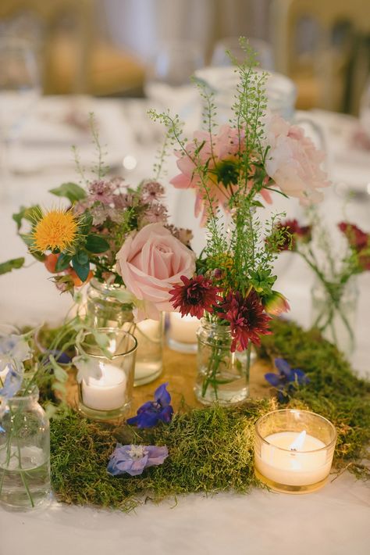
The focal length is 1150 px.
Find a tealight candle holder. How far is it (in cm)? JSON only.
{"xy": [112, 375], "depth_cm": 89.8}
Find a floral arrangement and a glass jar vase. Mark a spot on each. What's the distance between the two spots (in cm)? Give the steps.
Floral arrangement: at (235, 210), depth ≈ 92.1 cm
Glass jar vase: at (122, 319), depth ≈ 94.1 cm
Offset across the image ≈ 12.7 cm
Depth offset = 94.1 − 92.1 = 2.0 cm
Total distance = √(offset across the image² + depth offset²) = √(12.7² + 2.0²) = 12.9 cm
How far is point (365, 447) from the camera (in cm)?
91.7
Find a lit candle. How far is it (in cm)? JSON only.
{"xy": [294, 451], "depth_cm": 83.1}
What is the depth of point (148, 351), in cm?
97.1
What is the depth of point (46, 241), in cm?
84.6
